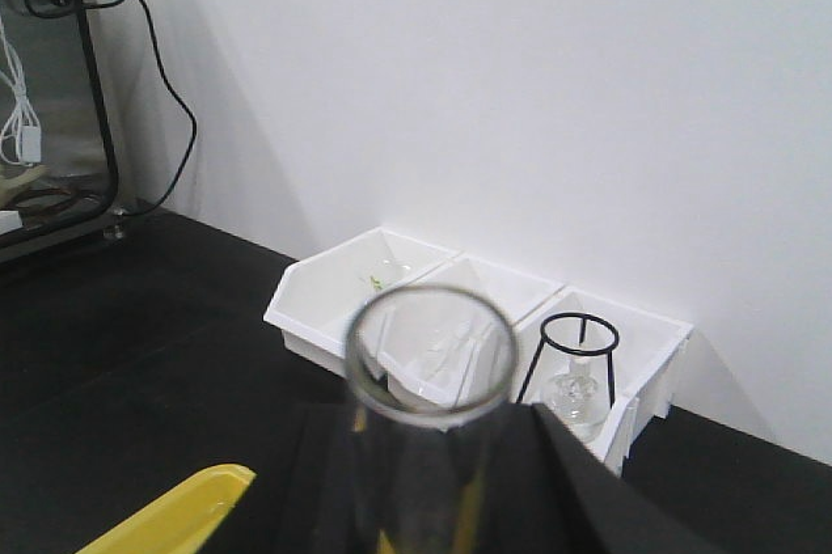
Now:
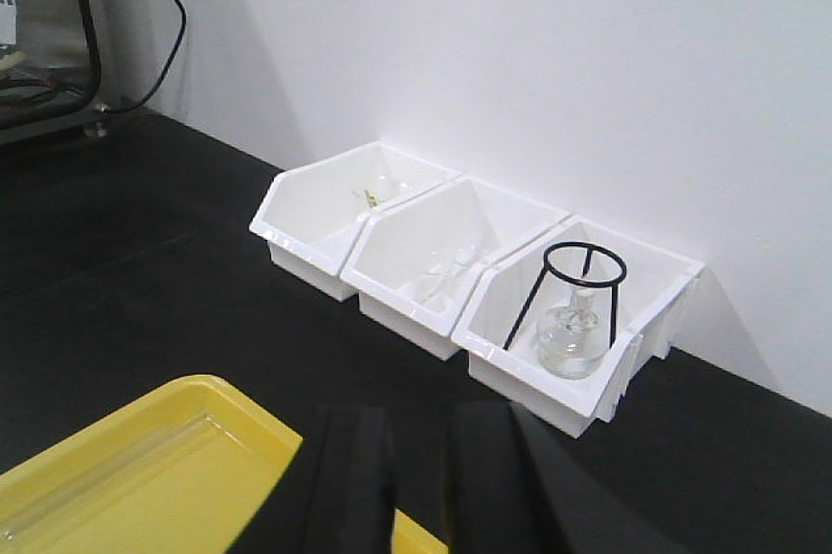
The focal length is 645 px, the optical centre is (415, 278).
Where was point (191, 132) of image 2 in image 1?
[203, 228]
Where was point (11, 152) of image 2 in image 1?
[35, 260]
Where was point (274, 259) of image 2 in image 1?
[287, 346]
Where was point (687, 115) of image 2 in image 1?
[660, 191]
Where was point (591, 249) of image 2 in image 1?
[585, 318]
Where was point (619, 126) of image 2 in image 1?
[599, 203]
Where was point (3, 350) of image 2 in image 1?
[38, 452]
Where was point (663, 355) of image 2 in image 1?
[664, 414]
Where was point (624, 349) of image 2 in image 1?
[622, 412]
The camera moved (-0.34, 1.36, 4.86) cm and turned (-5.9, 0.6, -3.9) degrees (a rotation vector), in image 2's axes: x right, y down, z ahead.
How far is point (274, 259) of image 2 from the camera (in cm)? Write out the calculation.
Match in image 1: (287, 346)
Lens distortion: small
Corrected for the turn = (287, 346) rotated by (5.9, -0.6, 3.9) degrees = (279, 270)
Shift in y = 270 - 259 = 11 px
Pixels from centre = 270 - 278 = -8 px
Depth = (focal length × move down - pixels from centre × move ahead) / shift = (645 × 1.36 - (-8) × 4.86) / 11 = (877.2 - (-38.88)) / 11 = 916.08 / 11 = 83.3 cm
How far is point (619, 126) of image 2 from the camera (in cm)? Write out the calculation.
Match in image 1: (599, 203)
Lens distortion: small
Corrected for the turn = (599, 203) rotated by (5.9, -0.6, 3.9) degrees = (602, 148)
Shift in y = 148 - 126 = 22 px
Pixels from centre = 148 - 278 = -130 px
Depth = (focal length × move down - pixels from centre × move ahead) / shift = (645 × 1.36 - (-130) × 4.86) / 22 = (877.2 - (-631.8)) / 22 = 1509 / 22 = 68.6 cm
